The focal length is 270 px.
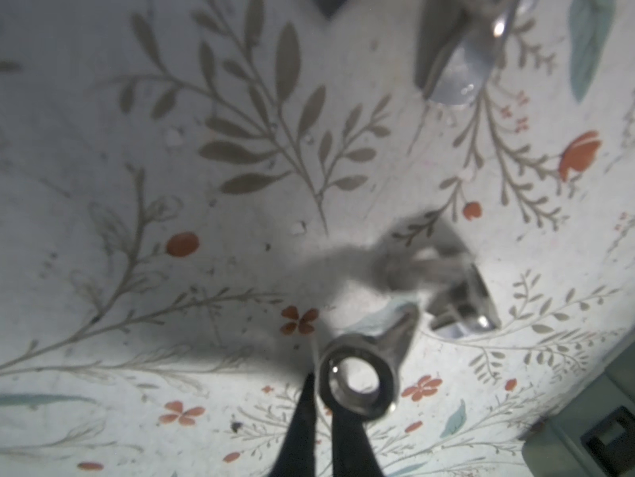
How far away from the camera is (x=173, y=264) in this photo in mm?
66

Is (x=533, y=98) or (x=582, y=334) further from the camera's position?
(x=582, y=334)

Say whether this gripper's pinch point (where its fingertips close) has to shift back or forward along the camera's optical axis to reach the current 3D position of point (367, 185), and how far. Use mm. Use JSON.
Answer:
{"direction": "back", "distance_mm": 30}

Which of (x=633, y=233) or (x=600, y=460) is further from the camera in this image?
(x=600, y=460)

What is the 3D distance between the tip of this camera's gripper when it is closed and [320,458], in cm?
5.3

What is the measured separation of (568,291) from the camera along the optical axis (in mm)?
96

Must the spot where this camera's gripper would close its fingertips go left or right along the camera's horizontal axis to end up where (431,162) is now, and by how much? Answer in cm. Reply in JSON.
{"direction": "right", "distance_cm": 2.6}

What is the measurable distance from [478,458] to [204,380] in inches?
6.79

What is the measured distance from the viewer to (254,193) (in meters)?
0.061

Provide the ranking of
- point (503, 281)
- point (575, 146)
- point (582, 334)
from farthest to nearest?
point (582, 334) > point (503, 281) > point (575, 146)

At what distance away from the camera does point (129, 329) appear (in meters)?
0.073

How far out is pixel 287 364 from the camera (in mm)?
90

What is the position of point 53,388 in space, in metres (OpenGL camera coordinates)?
(-0.076, -0.040, -0.079)

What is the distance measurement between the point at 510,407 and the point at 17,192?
0.645ft

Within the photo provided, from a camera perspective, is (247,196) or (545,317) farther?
(545,317)

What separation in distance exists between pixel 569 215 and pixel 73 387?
155 mm

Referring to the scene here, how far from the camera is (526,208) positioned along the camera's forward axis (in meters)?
0.075

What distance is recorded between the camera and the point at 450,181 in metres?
0.067

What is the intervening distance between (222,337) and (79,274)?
37 mm

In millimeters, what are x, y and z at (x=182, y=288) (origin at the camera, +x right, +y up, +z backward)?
(-35, -12, -70)

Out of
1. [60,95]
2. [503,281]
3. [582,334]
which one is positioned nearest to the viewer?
[60,95]

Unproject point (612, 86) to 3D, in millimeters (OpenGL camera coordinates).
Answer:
(70, 34, -62)

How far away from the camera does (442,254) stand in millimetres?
78

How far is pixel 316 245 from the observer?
7.0cm

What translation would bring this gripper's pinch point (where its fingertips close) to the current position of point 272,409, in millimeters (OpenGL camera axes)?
(-19, -9, -8)

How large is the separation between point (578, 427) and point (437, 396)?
80mm
